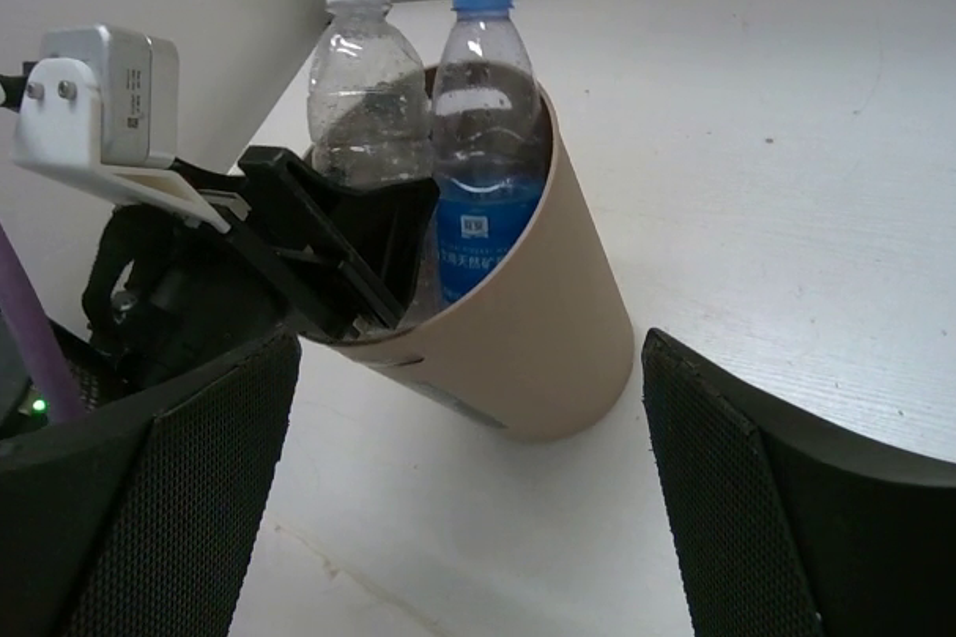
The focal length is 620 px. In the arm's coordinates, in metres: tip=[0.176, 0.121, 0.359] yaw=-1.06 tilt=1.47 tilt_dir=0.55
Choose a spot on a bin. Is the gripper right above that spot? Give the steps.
Bin: pixel (540, 309)
Where the gripper would land: (692, 554)
Error right in the picture ≈ -0.036 m
Error up in the picture ≈ 0.099 m
Picture right, in the arm's axes = (cos(yaw), sin(yaw)) = (cos(-1.06), sin(-1.06)) = (0.489, -0.872)
Picture up, in the arm's axes = (-sin(yaw), cos(yaw)) = (0.872, 0.489)
Move = error right × picture right + error up × picture up = -0.036 × (0.489, -0.872) + 0.099 × (0.872, 0.489) = (0.069, 0.080) m
New position = tip + move = (0.176, 0.121) + (0.069, 0.080) = (0.245, 0.201) m
Distance to move = √(0.069² + 0.080²) = 0.106 m
Lined up (within 0.02 m)? 0.106 ≥ 0.02, so no
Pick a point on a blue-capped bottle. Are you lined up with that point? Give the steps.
Blue-capped bottle: pixel (474, 122)
Where the gripper would land: (692, 554)
Error right in the picture ≈ -0.043 m
Error up in the picture ≈ 0.174 m
Picture right, in the arm's axes = (cos(yaw), sin(yaw)) = (cos(-1.06), sin(-1.06)) = (0.489, -0.872)
Picture up, in the arm's axes = (-sin(yaw), cos(yaw)) = (0.872, 0.489)
Move = error right × picture right + error up × picture up = -0.043 × (0.489, -0.872) + 0.174 × (0.872, 0.489) = (0.131, 0.123) m
New position = tip + move = (0.176, 0.121) + (0.131, 0.123) = (0.307, 0.244) m
Distance to move = √(0.131² + 0.123²) = 0.180 m
Lined up (within 0.02 m)? 0.180 ≥ 0.02, so no
